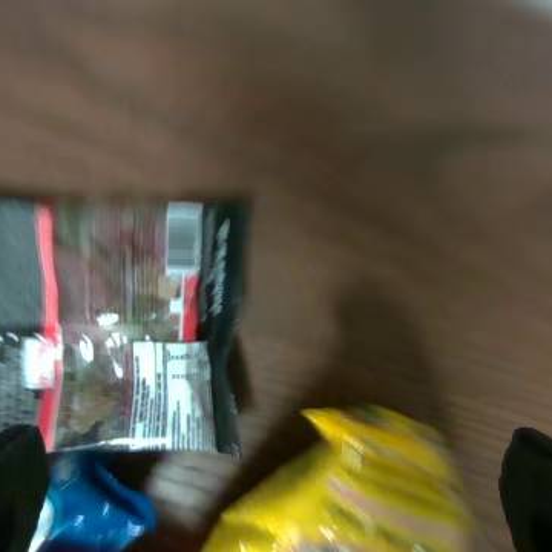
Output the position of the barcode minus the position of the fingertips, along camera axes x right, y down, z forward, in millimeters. [-39, -63, 135]
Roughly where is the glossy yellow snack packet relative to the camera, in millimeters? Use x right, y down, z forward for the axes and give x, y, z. [32, 75, 169]
